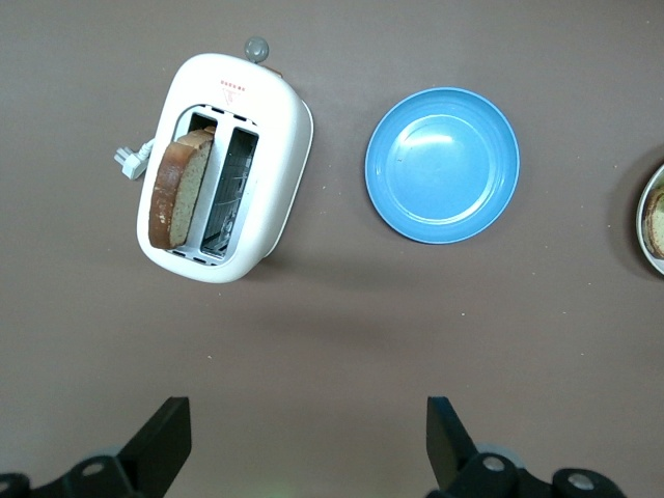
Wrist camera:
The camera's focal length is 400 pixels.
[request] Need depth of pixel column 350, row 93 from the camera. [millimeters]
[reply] 525 millimeters.
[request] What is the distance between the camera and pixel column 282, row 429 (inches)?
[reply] 24.6 inches.
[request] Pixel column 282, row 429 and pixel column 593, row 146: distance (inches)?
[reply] 23.8 inches.
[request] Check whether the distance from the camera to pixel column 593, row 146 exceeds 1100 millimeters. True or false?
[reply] False.
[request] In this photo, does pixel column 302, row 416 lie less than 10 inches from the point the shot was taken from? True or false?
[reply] False.
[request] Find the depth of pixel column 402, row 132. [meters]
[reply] 0.522 meters.
